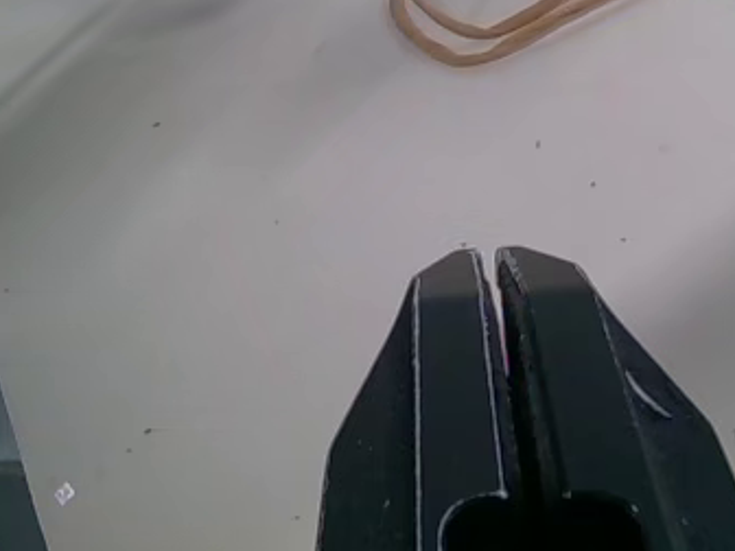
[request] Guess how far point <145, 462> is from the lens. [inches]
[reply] 8 inches.
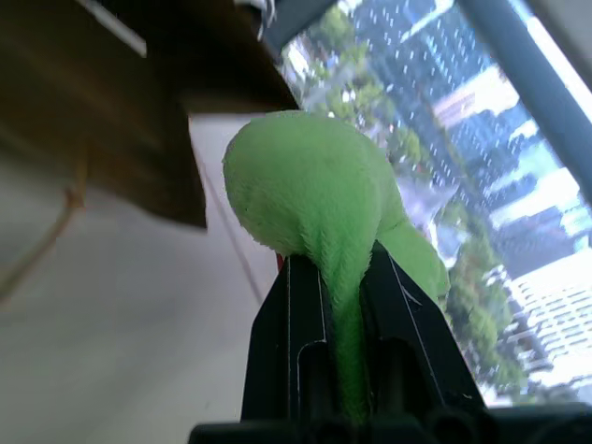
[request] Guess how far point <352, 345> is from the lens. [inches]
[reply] 3 inches.
